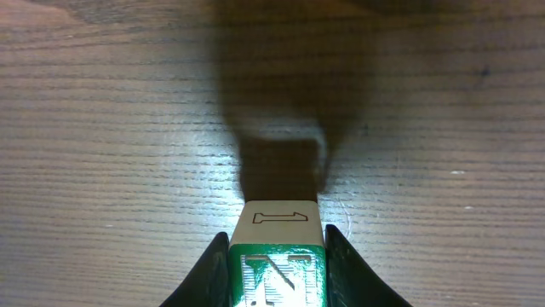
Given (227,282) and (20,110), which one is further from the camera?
(20,110)

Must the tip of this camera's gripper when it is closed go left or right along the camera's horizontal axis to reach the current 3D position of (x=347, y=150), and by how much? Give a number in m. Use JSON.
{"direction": "right", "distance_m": 0.028}

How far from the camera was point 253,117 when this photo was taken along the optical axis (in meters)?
0.097

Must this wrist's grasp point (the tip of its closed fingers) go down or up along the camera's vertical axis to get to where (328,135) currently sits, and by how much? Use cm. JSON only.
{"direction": "up", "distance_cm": 4.1}

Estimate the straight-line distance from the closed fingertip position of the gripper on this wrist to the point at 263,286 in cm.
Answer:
1.3

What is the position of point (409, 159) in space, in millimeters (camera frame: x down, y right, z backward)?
(3, 50, -99)

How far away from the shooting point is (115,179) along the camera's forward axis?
0.371ft

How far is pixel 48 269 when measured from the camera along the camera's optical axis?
14.2cm

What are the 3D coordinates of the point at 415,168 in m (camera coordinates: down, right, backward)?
(0.006, 0.053, -0.101)

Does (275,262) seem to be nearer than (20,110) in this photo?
Yes

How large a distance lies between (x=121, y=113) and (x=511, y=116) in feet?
0.438

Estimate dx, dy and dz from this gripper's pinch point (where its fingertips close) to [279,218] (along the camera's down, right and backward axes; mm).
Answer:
(-12, 4, -2)

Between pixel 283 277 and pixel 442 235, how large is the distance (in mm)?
74

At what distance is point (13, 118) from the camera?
0.104 m

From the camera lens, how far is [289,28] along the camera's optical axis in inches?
3.28

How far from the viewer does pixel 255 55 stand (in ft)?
0.287

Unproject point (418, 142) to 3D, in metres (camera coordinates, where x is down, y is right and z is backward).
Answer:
(-0.003, 0.052, -0.096)

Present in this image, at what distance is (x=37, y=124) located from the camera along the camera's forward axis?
10.5 centimetres

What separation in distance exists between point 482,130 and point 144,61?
11.6 cm

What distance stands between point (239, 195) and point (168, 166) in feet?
0.100

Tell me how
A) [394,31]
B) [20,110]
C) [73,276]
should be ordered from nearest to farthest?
1. [394,31]
2. [20,110]
3. [73,276]

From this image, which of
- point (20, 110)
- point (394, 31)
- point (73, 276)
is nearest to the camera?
point (394, 31)

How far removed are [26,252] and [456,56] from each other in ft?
0.666

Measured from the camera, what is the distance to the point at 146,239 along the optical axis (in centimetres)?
12.7

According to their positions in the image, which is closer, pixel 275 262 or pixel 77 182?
pixel 275 262

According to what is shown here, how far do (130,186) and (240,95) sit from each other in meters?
0.062

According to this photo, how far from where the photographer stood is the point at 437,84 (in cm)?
8.7
